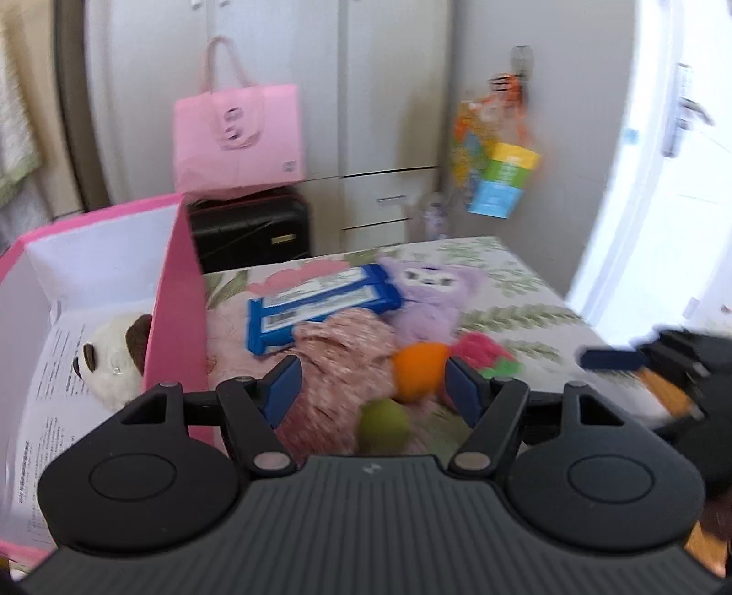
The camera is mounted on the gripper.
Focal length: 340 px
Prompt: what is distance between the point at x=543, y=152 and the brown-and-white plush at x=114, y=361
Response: approximately 0.814 m

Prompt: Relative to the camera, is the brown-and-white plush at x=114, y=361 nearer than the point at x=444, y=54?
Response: yes

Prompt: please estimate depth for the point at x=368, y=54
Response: approximately 0.806 m

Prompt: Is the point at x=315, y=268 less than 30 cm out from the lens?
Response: no

